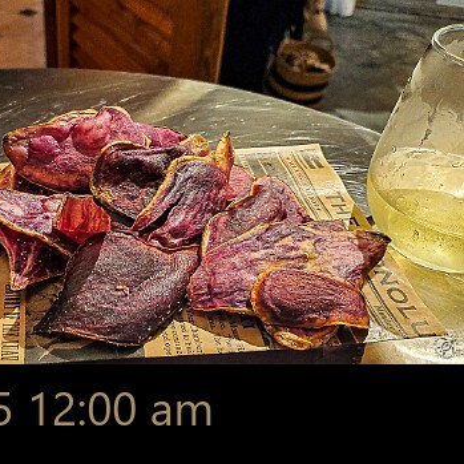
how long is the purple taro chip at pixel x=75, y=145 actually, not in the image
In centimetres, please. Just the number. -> 9.6
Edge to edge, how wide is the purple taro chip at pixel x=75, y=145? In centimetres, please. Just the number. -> 4.5
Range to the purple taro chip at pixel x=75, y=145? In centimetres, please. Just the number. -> 56.5
